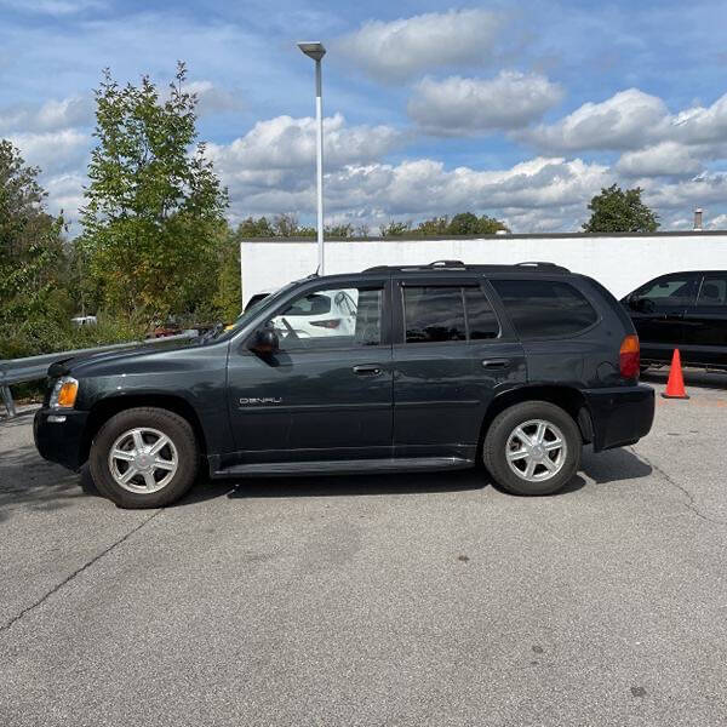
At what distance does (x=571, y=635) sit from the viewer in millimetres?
3258

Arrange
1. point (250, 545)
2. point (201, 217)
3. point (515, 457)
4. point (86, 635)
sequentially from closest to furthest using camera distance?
point (86, 635)
point (250, 545)
point (515, 457)
point (201, 217)

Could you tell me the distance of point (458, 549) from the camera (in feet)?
14.2

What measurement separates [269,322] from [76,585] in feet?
7.47

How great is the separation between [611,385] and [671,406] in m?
4.56

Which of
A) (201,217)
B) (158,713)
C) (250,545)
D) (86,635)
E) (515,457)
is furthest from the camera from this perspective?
(201,217)

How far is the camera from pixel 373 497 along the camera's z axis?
5414 millimetres

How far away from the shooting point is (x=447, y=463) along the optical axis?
528cm

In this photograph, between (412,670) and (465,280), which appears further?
(465,280)

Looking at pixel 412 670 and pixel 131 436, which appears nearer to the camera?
pixel 412 670

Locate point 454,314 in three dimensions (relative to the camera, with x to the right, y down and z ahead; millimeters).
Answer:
(727, -390, 5418)

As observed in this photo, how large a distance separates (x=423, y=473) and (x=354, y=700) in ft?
11.0

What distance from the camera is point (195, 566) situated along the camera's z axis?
4105 millimetres

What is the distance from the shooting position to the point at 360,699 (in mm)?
2779

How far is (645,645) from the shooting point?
10.4ft

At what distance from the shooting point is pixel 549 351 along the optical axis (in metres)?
5.36

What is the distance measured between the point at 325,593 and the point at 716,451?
193 inches

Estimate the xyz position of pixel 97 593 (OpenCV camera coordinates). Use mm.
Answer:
(-1476, 1274, 3781)

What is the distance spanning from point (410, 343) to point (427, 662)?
2690 millimetres

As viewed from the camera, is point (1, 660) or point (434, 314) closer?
point (1, 660)

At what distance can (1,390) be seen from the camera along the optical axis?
30.0ft

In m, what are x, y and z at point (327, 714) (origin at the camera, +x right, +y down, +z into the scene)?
(-0.14, 1.38, 2.69)

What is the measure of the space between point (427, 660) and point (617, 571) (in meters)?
1.51
